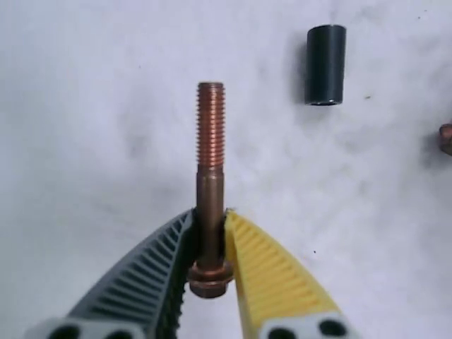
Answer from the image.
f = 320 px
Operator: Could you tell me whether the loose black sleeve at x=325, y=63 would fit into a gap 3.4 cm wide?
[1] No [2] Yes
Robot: 2
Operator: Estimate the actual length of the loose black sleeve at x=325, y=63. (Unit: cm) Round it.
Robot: 4 cm
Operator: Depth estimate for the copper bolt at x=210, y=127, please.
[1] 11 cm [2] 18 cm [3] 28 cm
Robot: 1
